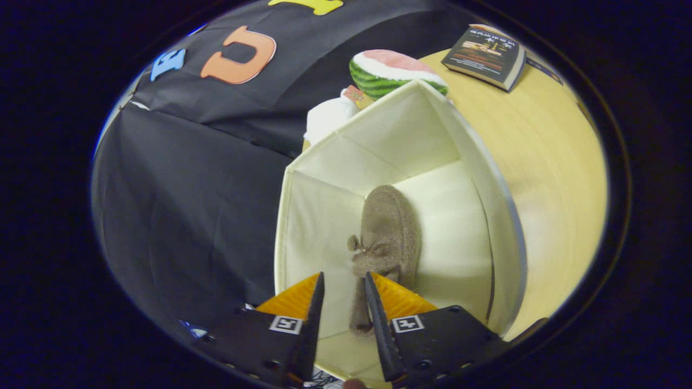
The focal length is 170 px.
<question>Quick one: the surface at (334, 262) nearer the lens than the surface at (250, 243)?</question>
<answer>yep</answer>
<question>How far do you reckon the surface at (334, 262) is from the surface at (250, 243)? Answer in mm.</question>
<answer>711 mm</answer>
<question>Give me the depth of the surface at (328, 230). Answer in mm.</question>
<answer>210 mm</answer>
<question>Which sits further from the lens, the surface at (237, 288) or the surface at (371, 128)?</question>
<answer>the surface at (237, 288)</answer>
